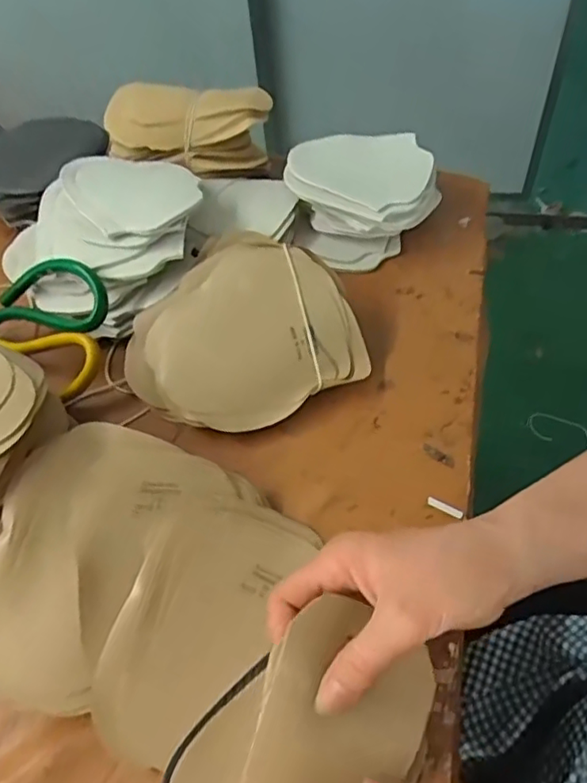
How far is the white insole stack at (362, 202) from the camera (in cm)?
55.5
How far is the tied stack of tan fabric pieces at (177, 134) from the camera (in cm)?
58.2
